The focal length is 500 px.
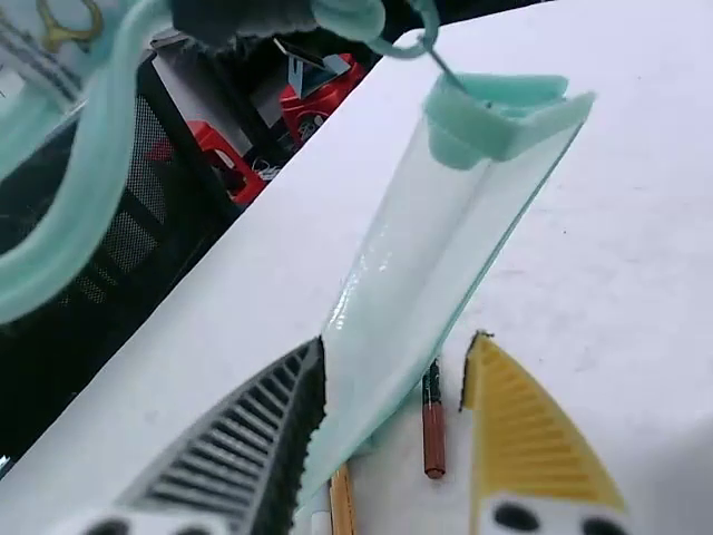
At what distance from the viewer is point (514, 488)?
86 millimetres

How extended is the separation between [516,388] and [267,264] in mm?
396

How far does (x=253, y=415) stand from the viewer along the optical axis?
10.2cm

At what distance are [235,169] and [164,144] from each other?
144.2 cm

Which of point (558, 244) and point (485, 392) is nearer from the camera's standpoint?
point (485, 392)

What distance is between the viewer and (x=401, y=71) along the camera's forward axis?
654 millimetres

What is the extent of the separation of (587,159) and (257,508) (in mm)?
378

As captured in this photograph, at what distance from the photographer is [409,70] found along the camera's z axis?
0.639 m

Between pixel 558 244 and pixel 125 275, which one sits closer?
pixel 558 244

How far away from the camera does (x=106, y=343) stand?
0.669 meters

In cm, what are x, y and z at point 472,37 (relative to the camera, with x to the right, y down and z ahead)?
(14.5, -29.4, 64.2)

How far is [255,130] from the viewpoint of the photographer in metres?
2.243

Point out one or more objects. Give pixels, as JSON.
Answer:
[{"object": "pouch", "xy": [412, 256]}]

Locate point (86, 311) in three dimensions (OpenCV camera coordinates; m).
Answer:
(-0.343, 0.053, 0.637)

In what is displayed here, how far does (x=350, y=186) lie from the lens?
51.3 cm

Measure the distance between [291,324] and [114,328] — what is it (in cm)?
38.5

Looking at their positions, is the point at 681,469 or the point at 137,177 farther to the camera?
the point at 137,177

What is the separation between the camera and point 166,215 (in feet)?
2.312
